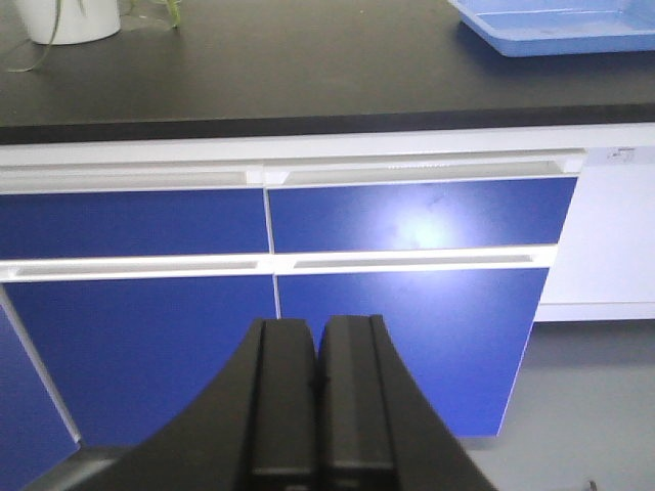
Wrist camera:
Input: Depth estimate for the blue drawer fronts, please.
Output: Relative to the camera, the blue drawer fronts sits at a depth of 636 millimeters.
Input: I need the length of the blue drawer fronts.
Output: Lengthwise, the blue drawer fronts comes in at around 367 millimeters.
